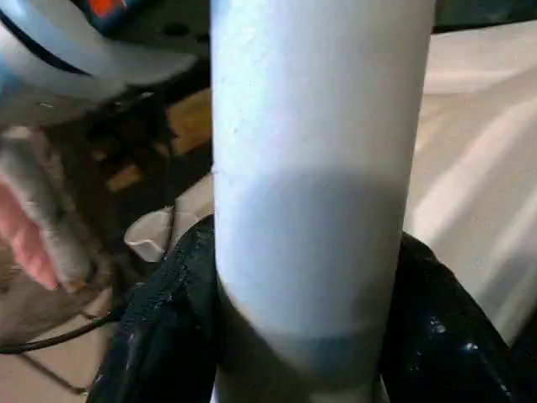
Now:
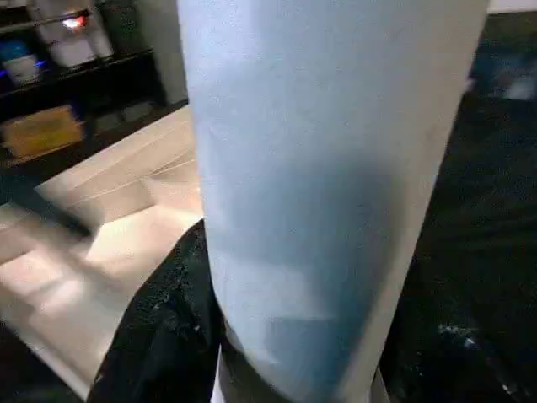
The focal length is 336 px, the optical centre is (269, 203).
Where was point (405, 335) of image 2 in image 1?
on the gripper
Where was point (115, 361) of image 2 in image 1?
on the gripper
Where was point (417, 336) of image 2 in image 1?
on the gripper
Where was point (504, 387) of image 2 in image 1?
on the gripper
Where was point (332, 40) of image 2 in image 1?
out of view
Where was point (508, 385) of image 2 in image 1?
on the gripper
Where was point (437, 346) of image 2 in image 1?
on the gripper
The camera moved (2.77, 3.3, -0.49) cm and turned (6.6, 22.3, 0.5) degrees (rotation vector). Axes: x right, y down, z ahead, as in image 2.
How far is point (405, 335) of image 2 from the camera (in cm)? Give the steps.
Same point in image 1: it moves with the camera, so can't triangulate
Depth by eye ≈ 7.3 cm
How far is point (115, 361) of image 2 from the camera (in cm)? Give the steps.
Same point in image 1: it moves with the camera, so can't triangulate
Depth by eye ≈ 5.6 cm
